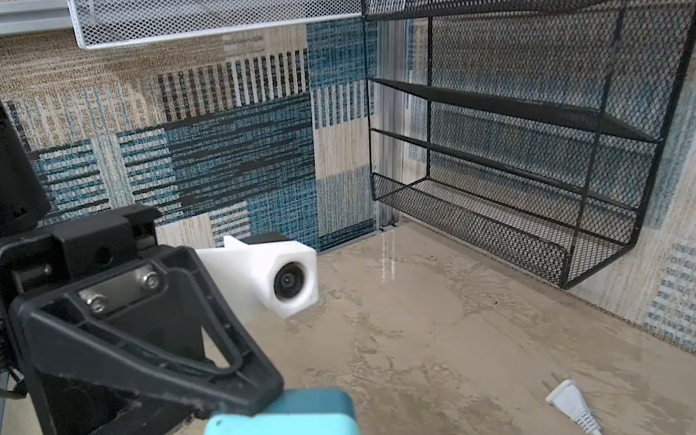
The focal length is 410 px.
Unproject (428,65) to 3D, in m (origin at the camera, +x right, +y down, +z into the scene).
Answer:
(0.117, -0.220, 0.719)

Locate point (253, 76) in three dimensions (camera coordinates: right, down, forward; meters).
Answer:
(-0.151, -0.201, 0.651)

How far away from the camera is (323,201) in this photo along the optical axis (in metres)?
0.799

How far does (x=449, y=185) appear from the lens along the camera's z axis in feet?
2.428

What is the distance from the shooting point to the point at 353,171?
821 millimetres

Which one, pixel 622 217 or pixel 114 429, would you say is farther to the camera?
pixel 622 217

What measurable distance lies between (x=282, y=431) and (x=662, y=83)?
0.532m

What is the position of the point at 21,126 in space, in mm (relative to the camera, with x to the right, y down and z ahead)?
(-419, -111, 480)

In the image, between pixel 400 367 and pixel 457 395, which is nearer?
pixel 457 395

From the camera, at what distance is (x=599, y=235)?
56.1cm

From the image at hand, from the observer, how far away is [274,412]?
0.341 ft

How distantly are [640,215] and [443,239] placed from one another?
0.281 m

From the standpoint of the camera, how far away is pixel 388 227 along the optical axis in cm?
85.4

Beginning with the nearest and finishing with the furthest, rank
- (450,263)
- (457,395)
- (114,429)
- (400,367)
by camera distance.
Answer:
(114,429) < (457,395) < (400,367) < (450,263)

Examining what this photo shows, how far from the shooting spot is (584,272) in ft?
1.630

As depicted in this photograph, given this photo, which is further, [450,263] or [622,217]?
[450,263]

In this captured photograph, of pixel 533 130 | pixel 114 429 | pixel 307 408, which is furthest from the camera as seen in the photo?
pixel 533 130

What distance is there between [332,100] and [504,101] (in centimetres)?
32.8

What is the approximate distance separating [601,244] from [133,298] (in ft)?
1.807

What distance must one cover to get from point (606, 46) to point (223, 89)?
0.473 meters

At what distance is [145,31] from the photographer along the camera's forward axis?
491mm

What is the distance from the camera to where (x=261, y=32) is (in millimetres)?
642

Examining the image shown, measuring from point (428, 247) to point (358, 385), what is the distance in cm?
33.2
